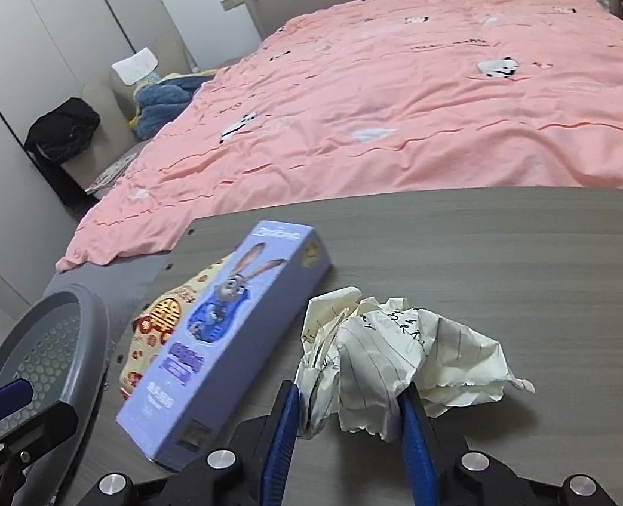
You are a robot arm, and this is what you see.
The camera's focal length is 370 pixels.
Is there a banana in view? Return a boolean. false
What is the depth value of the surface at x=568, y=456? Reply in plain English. That's 100 mm.
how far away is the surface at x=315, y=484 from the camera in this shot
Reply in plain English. Its depth is about 136 mm.
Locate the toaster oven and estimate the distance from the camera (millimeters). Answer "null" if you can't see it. null
